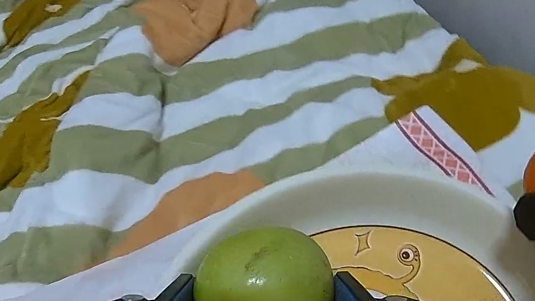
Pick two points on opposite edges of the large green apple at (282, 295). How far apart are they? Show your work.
Actual size ~ 5.0 cm
Edges: (194, 295), (333, 295)
Size in the image = 333 - 194 = 139 px
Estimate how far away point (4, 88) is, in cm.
62.6
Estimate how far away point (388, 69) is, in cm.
57.0
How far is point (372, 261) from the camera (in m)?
0.196
